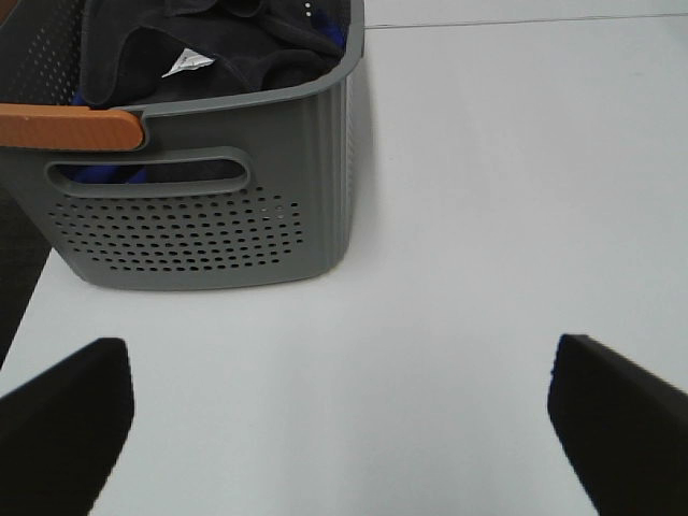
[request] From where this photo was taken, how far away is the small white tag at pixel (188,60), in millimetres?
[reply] Around 419 mm.
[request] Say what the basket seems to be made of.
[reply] It seems to be made of plastic.
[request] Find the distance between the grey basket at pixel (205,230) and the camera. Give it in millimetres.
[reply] I'd estimate 368 mm.
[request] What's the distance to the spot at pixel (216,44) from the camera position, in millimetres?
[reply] I'd say 470 mm.
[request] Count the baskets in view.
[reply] There is one basket in view.
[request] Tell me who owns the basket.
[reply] Can't tell from the photo.
